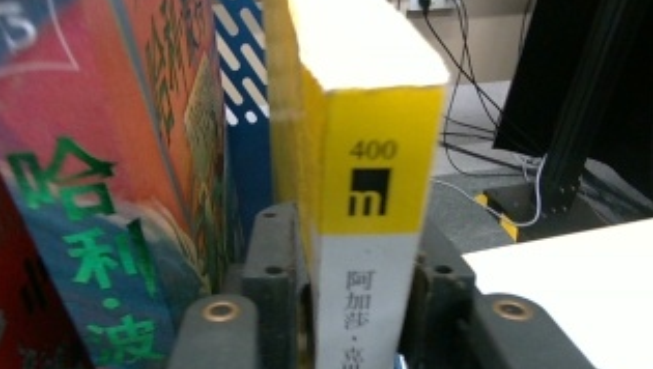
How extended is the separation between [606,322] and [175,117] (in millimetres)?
325

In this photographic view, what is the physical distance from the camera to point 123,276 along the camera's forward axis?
0.067m

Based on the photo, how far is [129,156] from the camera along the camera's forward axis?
6.0 cm

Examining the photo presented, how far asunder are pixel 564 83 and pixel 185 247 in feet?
4.873

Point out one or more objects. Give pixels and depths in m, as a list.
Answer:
- red book [71, 166]: 0.056 m

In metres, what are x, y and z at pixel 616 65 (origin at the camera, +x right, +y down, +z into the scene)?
(0.762, -0.312, 1.236)

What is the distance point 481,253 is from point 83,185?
358 millimetres

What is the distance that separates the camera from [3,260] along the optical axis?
0.320ft

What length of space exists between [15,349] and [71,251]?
0.201 ft

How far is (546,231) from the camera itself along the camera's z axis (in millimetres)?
1402

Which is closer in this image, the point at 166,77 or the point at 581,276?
the point at 166,77

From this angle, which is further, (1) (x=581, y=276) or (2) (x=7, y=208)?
(1) (x=581, y=276)

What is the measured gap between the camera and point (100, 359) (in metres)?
0.063

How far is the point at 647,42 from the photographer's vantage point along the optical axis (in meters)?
1.180

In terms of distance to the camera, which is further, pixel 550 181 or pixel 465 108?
pixel 465 108

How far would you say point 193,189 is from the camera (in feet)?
0.401

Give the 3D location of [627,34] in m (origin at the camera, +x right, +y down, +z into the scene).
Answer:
(0.756, -0.377, 1.190)

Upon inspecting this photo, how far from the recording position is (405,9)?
1.433 m
